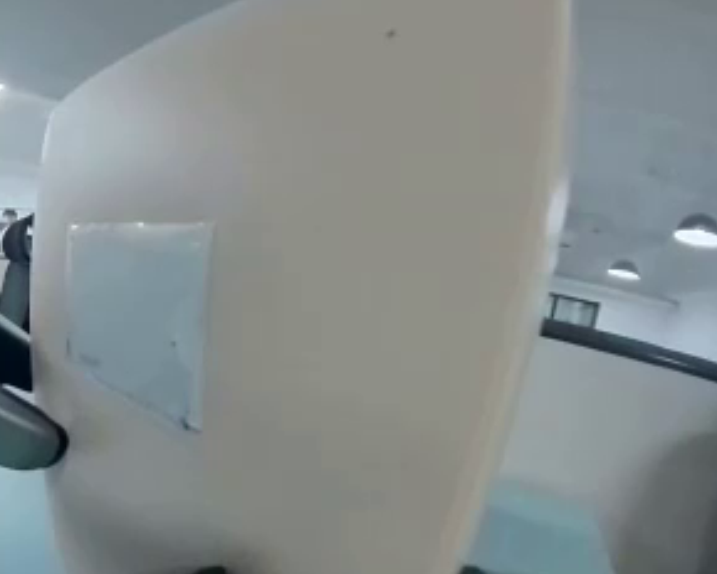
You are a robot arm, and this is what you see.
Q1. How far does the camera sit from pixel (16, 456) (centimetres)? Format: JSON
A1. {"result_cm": 10.7}

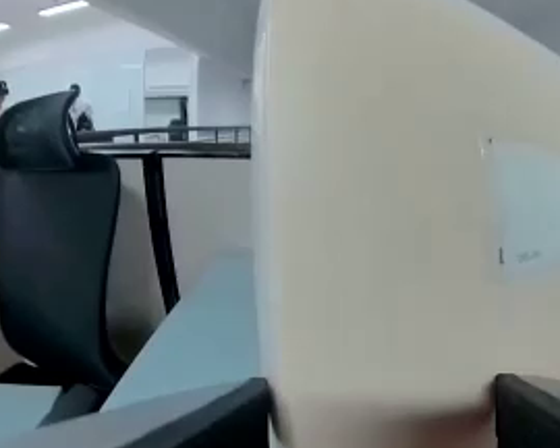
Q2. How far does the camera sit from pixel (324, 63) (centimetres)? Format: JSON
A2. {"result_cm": 9.8}

